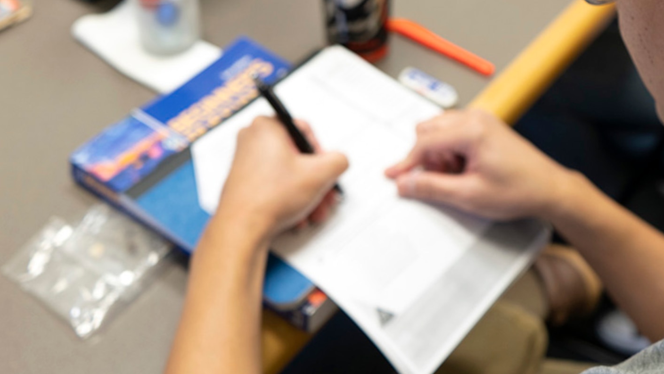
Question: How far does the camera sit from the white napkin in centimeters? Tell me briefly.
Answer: 97.9 cm from the camera.

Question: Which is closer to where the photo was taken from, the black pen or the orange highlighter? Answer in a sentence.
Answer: The black pen is closer.

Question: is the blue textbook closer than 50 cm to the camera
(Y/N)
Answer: N

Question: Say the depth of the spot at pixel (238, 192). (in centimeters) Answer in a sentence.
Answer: It's about 81.7 cm away.

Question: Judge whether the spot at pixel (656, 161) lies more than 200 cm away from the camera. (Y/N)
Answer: N

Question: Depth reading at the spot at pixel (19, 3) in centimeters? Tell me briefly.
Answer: Roughly 101.9 cm.

